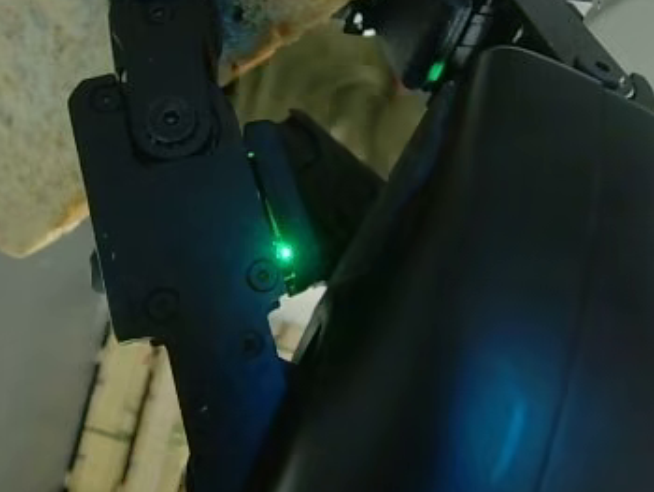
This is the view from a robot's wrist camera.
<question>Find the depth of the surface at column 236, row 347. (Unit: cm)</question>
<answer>7.4</answer>
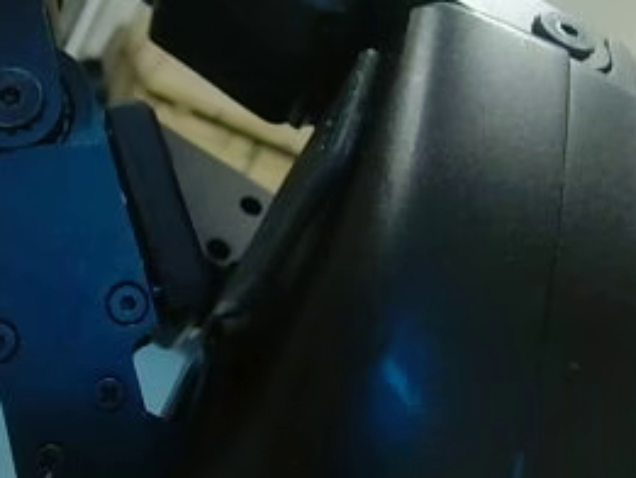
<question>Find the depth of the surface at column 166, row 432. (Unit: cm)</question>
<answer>7.3</answer>
